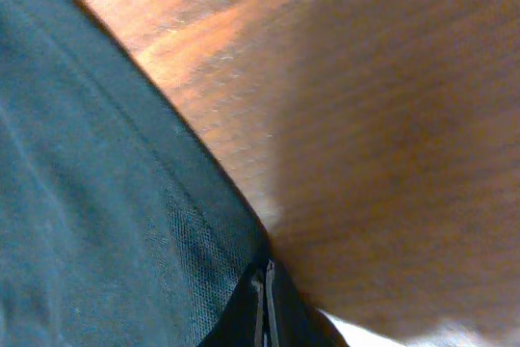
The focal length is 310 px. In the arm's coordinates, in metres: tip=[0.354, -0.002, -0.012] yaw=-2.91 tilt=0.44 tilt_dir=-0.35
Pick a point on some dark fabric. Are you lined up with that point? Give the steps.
Dark fabric: pixel (111, 236)
Where the gripper would land: (268, 279)
Offset right in the picture ≈ -0.067 m
Offset up in the picture ≈ 0.004 m
Picture right, in the arm's axes = (cos(yaw), sin(yaw)) = (cos(-2.91), sin(-2.91)) = (-0.973, -0.230)
Picture up, in the arm's axes = (-sin(yaw), cos(yaw)) = (0.230, -0.973)
Move = offset right * picture right + offset up * picture up = -0.067 * (-0.973, -0.230) + 0.004 * (0.230, -0.973) = (0.066, 0.012) m
New position = tip + move = (0.354, -0.002) + (0.066, 0.012) = (0.420, 0.010) m
Distance to move = sqrt(0.066^2 + 0.012^2) = 0.067 m
Lined up (within 0.02 m)? 0.067 >= 0.02, so no
